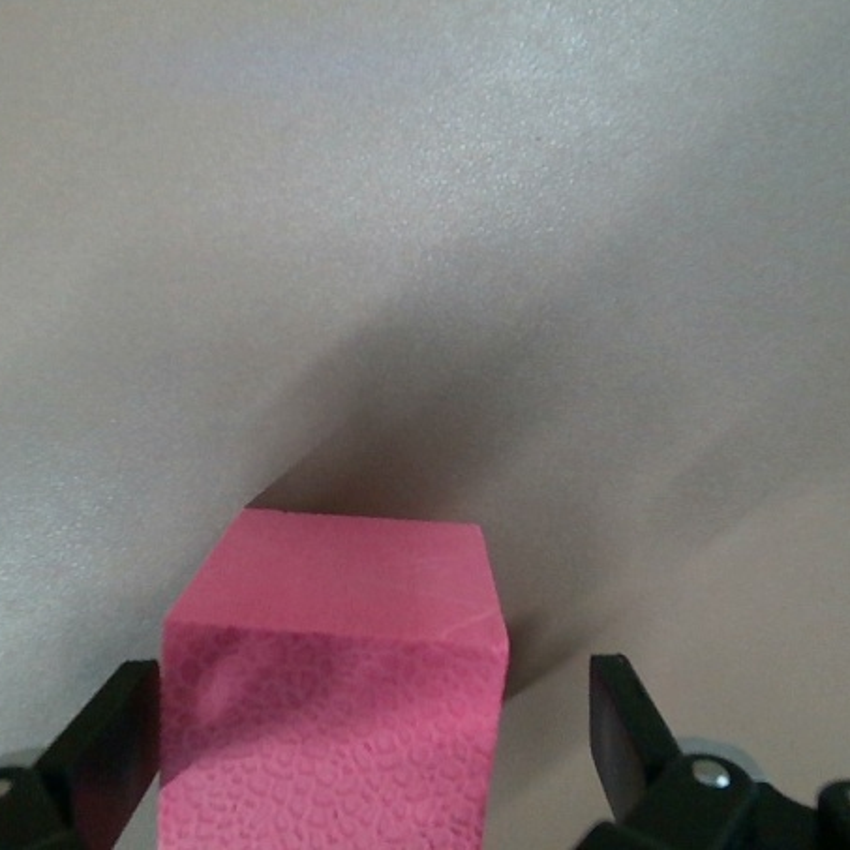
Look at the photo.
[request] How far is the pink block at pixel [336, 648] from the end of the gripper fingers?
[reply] 44 millimeters.
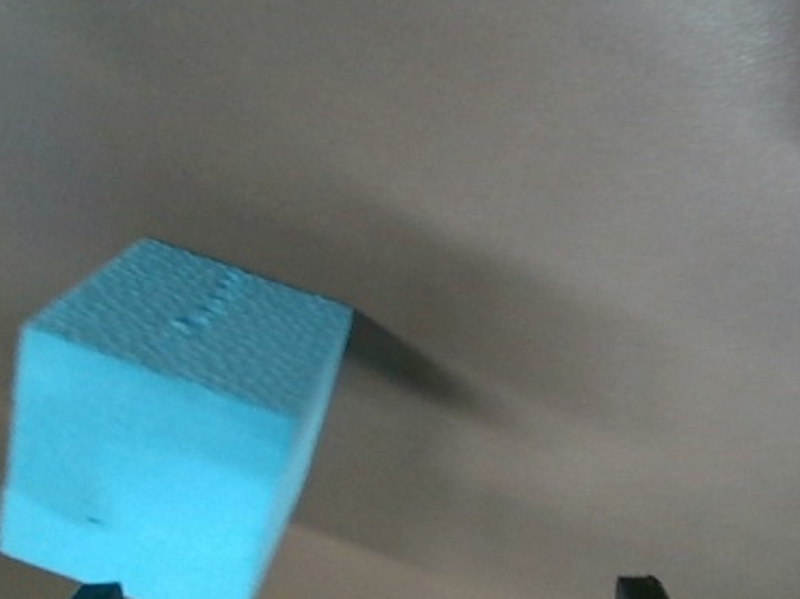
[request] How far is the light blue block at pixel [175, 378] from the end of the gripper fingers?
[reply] 58 millimeters.
